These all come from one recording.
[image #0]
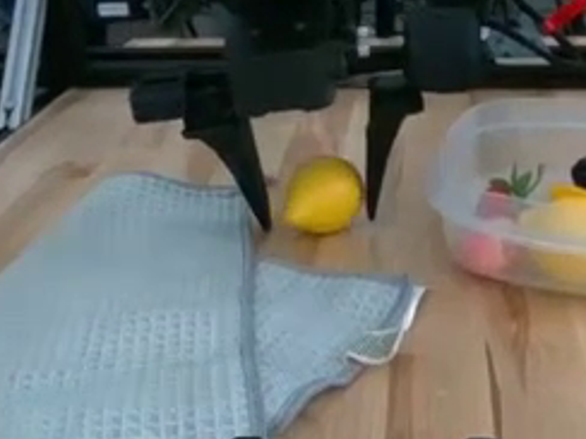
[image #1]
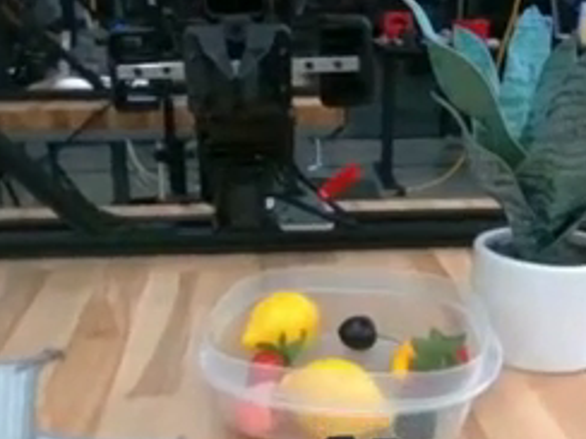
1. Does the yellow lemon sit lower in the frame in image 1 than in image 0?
Yes.
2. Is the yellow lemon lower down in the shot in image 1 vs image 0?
Yes.
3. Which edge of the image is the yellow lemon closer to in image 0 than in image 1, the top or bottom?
Top.
